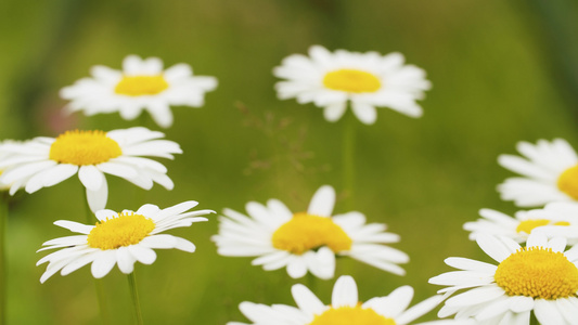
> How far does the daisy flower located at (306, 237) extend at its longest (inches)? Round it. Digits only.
2
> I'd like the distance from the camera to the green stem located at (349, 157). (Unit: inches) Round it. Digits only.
13
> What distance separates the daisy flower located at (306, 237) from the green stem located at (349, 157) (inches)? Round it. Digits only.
2
